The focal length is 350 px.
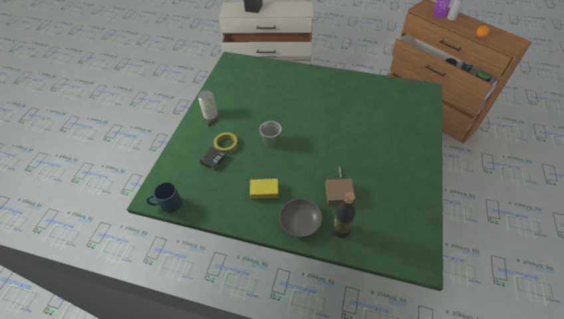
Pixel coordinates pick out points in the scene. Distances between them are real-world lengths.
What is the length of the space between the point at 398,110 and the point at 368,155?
0.309m

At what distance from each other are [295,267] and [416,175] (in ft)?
3.123

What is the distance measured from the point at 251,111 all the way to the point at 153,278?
1138 mm

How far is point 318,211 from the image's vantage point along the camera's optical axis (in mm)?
1246

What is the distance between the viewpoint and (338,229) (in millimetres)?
1166

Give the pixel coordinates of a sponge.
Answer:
(264, 189)

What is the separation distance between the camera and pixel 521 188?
226.7 centimetres

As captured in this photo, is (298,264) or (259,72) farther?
(298,264)

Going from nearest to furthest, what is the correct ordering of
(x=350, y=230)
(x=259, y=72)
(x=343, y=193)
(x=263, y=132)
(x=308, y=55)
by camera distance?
1. (x=350, y=230)
2. (x=343, y=193)
3. (x=263, y=132)
4. (x=259, y=72)
5. (x=308, y=55)

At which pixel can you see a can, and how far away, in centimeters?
[207, 104], 149.9 centimeters

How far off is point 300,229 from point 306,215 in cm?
6.0

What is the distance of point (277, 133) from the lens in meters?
1.468

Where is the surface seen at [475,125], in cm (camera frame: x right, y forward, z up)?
(131.4, 235.6, 23.3)

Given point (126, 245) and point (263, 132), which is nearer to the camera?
point (263, 132)

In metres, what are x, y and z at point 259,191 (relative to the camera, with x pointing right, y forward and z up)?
(-0.083, 1.291, -0.118)

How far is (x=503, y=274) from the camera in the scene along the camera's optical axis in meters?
1.932

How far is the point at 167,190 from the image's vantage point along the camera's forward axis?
51.15 inches

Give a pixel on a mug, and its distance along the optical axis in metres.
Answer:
(165,193), 1.307 metres

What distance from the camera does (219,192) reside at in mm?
1336

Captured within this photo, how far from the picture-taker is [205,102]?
1488 mm
